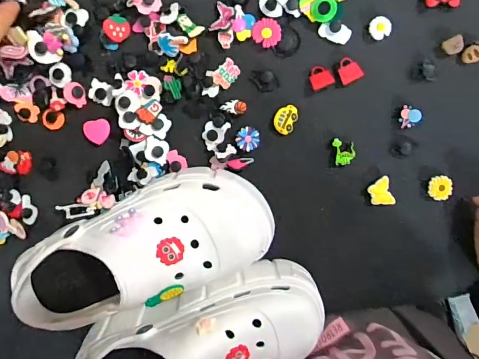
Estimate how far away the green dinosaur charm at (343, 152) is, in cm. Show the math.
Endpoints: (337, 137), (337, 166)
Physical span ≈ 3.0 cm
Span in pixels = 166 − 137 = 29 px
Focal length ≈ 380 px
Depth = focal length × physical span / span in pixels = 380 × 3.0 / 29 = 39.3 cm
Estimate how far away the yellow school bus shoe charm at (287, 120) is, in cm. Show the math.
Endpoints: (286, 105), (286, 135)
Physical span ≈ 3.1 cm
Span in pixels = 135 − 105 = 30 px
Depth = focal length × physical span / span in pixels = 380 × 3.1 / 30 = 39.3 cm
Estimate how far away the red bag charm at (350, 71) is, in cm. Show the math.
Endpoints: (342, 58), (354, 81)
Physical span ≈ 2.6 cm
Span in pixels = √((354 − 342)² + (81 − 58)²) = 26 px
Depth = focal length × physical span / span in pixels = 380 × 2.6 / 26 = 38.0 cm
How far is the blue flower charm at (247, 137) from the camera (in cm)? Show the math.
Endpoints: (247, 126), (247, 152)
Physical span ≈ 2.7 cm
Span in pixels = 152 − 126 = 26 px
Depth = focal length × physical span / span in pixels = 380 × 2.7 / 26 = 39.5 cm
